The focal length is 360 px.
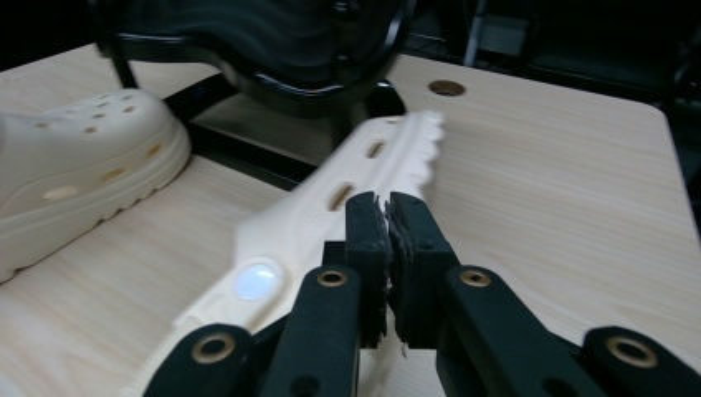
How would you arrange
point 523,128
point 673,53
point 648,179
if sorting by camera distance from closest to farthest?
point 648,179, point 523,128, point 673,53

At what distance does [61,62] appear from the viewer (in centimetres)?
52.5

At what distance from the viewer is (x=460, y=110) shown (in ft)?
1.409

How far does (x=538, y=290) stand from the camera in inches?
9.53

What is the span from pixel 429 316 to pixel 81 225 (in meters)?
0.294

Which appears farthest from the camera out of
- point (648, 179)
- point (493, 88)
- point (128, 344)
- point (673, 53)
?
point (673, 53)

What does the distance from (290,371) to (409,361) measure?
17.6cm

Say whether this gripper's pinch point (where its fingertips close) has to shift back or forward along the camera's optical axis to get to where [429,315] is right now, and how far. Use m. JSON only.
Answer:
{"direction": "back", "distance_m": 0.033}

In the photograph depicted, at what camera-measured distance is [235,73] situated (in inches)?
9.78

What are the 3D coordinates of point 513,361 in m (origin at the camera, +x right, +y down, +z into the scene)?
(0.023, 0.023, 0.051)

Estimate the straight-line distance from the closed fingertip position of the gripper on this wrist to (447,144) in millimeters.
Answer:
284

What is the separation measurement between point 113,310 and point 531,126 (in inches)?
16.77

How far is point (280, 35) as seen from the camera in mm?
261

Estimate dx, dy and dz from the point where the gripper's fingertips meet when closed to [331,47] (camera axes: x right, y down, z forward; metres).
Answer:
(-0.022, -0.112, 0.139)

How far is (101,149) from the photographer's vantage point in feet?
0.864

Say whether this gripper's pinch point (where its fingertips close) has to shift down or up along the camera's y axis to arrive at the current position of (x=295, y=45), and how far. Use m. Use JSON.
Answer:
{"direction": "up", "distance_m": 0.115}

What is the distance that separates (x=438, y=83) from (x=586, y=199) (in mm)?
246

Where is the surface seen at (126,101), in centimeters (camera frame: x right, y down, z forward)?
(-18.5, -8.0, 29.6)

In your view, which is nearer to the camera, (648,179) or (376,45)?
(376,45)

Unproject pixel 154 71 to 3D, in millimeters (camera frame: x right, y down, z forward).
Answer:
(-273, -177, 500)

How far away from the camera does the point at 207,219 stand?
0.289 meters

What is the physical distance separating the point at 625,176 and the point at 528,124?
0.361 feet

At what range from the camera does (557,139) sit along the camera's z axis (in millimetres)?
384

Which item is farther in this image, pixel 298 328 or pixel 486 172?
pixel 486 172

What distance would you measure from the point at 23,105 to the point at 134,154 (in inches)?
10.68

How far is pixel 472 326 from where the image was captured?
0.060 m

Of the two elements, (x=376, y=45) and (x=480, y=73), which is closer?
(x=376, y=45)
